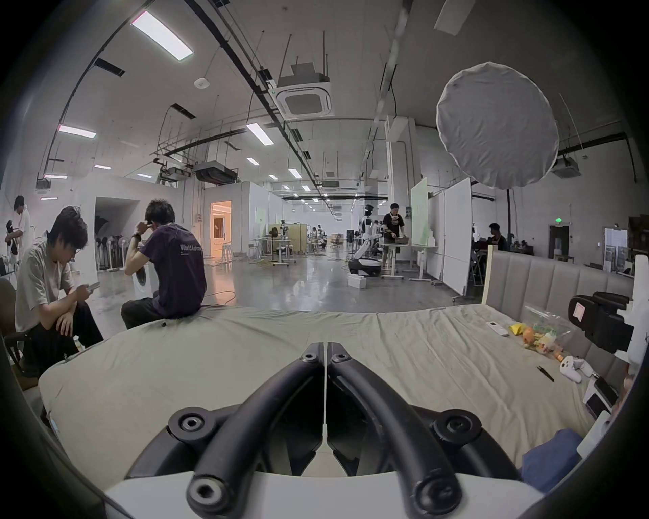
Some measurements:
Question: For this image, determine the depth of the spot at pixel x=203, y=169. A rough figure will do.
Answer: Relative to the camera, the spot at pixel x=203, y=169 sits at a depth of 526 centimeters.

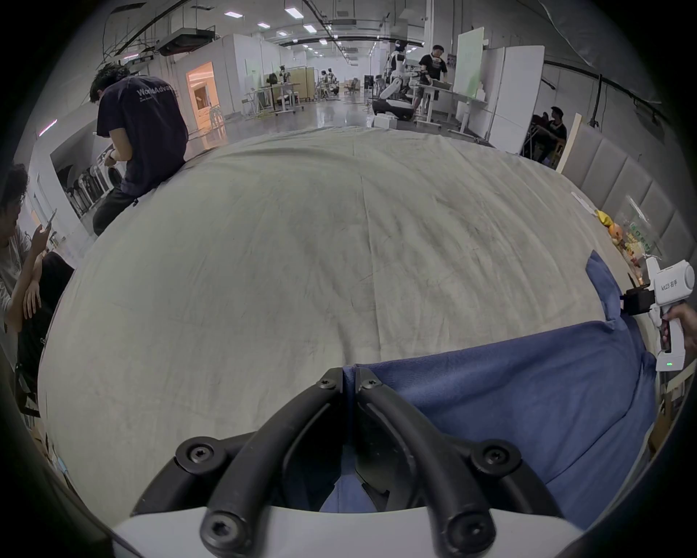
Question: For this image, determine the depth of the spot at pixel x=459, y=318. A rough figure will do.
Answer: Relative to the camera, the spot at pixel x=459, y=318 sits at a depth of 18 centimeters.

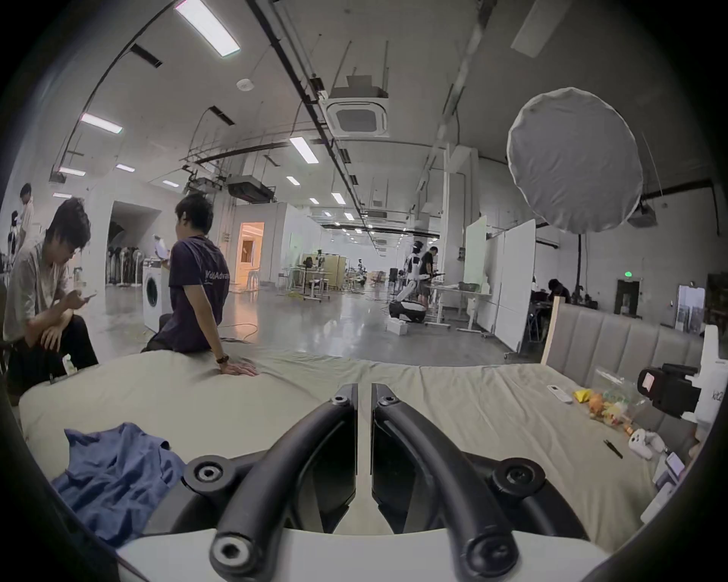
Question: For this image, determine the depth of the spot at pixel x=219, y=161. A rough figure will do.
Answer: Relative to the camera, the spot at pixel x=219, y=161 sits at a depth of 514 centimeters.

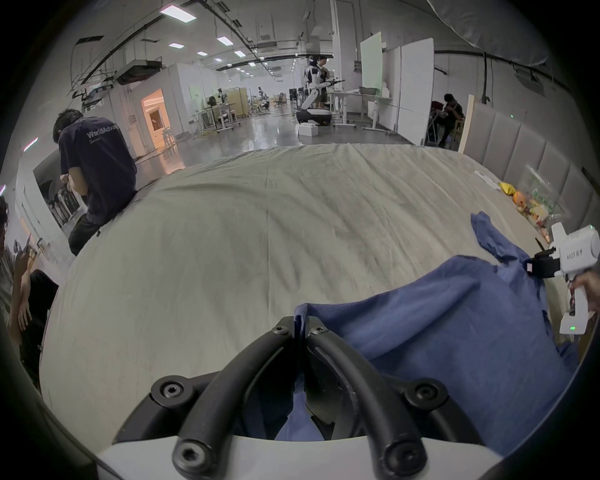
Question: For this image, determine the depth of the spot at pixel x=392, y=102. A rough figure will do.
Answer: Relative to the camera, the spot at pixel x=392, y=102 sits at a depth of 236 centimeters.

